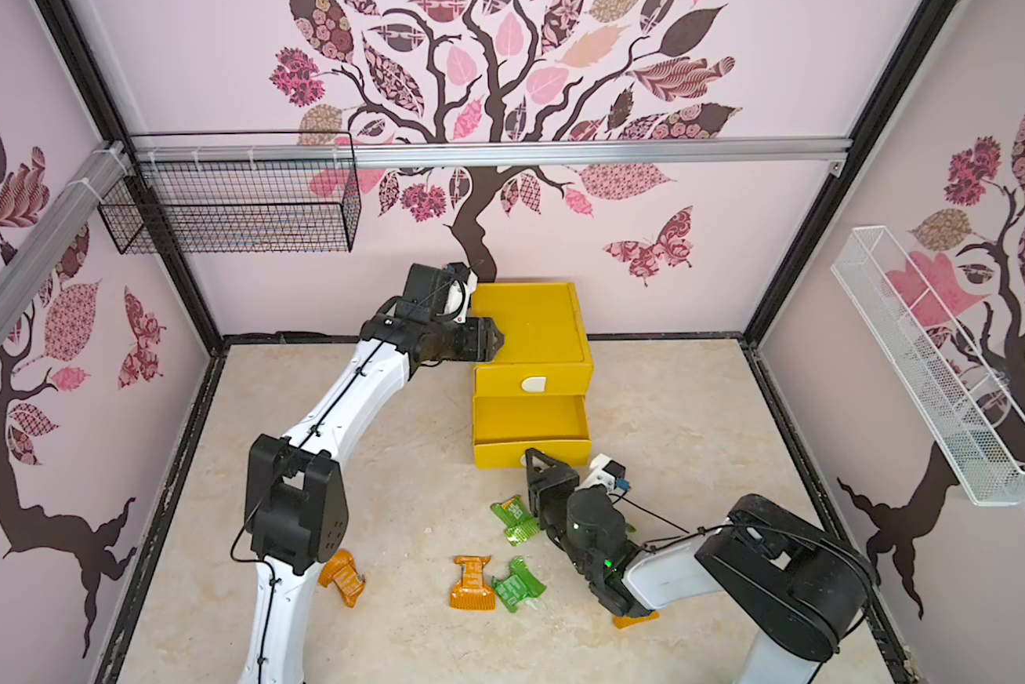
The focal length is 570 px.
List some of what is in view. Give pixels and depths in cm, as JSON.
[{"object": "black wire basket", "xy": [149, 207], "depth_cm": 99.7}, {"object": "white wire shelf basket", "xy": [905, 332], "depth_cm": 85.8}]
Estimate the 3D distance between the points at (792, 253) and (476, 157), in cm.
64.1
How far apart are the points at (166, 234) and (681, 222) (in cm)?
95.9
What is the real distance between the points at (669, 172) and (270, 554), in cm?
90.1
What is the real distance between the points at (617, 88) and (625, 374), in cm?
53.4
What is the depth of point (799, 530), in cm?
52.1
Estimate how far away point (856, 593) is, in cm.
48.7
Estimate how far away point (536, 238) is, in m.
1.11
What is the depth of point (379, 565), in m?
0.92
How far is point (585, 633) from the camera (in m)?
0.85
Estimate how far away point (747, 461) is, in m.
1.04
